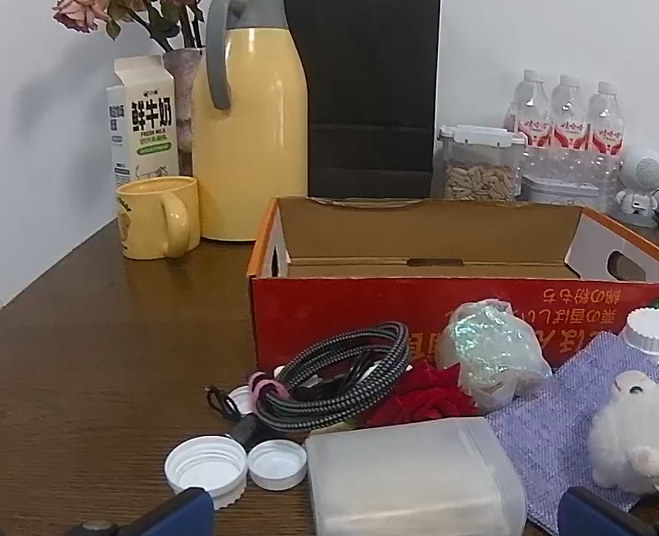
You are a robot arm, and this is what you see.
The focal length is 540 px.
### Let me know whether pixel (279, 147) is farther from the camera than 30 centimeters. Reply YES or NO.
YES

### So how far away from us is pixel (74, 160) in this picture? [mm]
That's 854 millimeters.

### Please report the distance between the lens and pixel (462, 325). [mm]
290 millimeters from the camera.

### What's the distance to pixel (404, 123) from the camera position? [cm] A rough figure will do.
Approximately 71 centimeters.

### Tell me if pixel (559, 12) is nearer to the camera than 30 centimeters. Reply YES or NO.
NO

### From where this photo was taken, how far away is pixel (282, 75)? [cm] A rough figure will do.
Approximately 59 centimeters.

